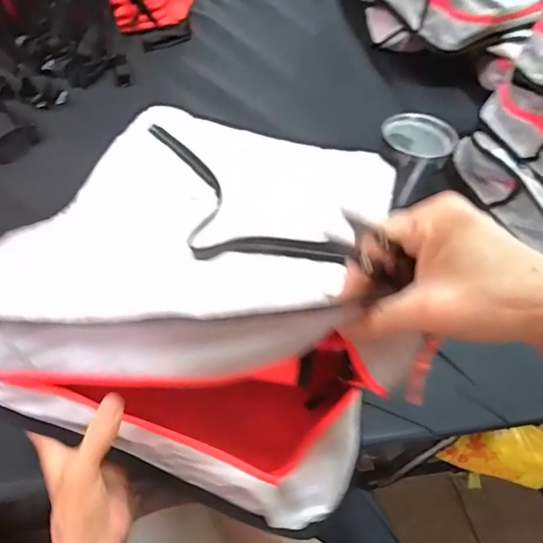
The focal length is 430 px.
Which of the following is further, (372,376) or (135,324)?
(372,376)

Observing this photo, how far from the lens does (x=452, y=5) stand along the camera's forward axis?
0.949 meters

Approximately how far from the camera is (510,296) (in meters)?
0.248

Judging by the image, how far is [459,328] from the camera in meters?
0.253

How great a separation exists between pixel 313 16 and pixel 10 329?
108.1 centimetres

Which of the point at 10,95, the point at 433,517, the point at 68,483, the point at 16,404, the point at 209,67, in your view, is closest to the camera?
the point at 68,483

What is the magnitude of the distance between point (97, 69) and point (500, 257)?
865 mm

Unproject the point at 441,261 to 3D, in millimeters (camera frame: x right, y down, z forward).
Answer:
(86, 0, 259)

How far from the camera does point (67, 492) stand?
26.1 cm

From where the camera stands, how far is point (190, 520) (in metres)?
0.432

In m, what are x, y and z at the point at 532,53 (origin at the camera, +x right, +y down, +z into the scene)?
(0.332, -0.270, 0.738)

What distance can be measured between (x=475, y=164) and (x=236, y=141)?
15.20 inches

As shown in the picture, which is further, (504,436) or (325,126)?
(325,126)

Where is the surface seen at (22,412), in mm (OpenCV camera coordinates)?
(-212, 119, 318)

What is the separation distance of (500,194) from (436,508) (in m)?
0.837

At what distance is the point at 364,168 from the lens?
61.3cm

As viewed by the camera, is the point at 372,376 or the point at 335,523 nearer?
the point at 372,376

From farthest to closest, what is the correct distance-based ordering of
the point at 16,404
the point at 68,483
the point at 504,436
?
1. the point at 504,436
2. the point at 16,404
3. the point at 68,483

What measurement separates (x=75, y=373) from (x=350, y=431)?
0.764 ft

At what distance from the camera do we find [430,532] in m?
1.103

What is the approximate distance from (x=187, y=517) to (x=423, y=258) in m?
0.370

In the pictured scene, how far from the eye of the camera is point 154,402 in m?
0.349

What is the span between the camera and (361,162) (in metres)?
0.625
